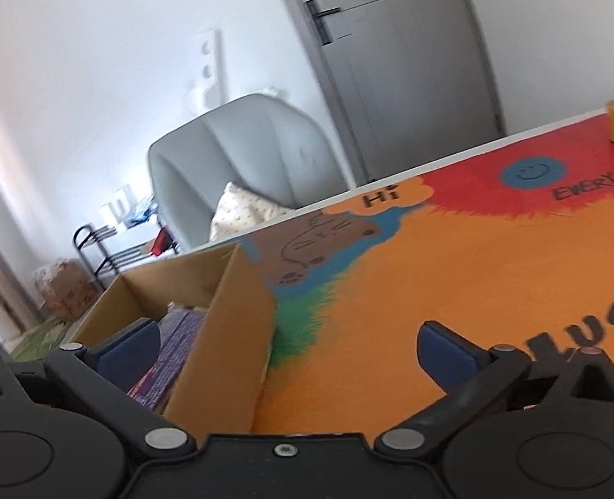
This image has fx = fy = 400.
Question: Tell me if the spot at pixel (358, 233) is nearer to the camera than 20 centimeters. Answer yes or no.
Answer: no

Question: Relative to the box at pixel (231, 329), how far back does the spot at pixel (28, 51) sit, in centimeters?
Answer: 142 centimeters

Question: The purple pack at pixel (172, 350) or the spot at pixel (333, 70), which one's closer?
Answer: the purple pack at pixel (172, 350)

